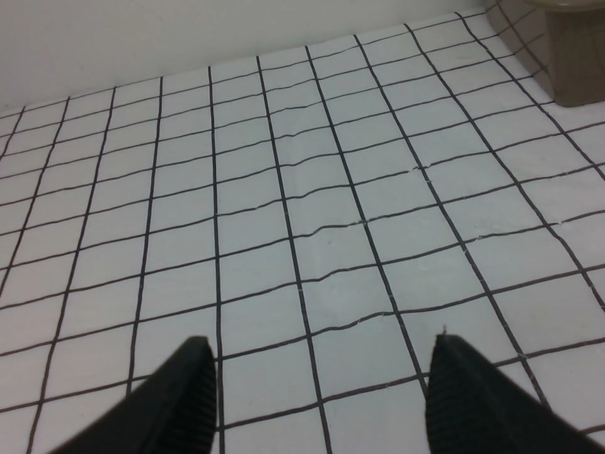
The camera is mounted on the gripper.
Query: How far is the box near (602, 69) away from the point at (128, 379)?
Result: 34.8 cm
Query: How far is the point at (72, 297) away from the point at (473, 407)?
Result: 30.8 cm
Query: How far is the point at (392, 288) away from the point at (321, 131)?
Result: 17.2 cm
Query: How far is the point at (319, 192) away from the point at (484, 340)?
Result: 15.4 cm
Query: Is the point at (473, 407) more remote from the camera than the box near (602, 69)?
Result: nope
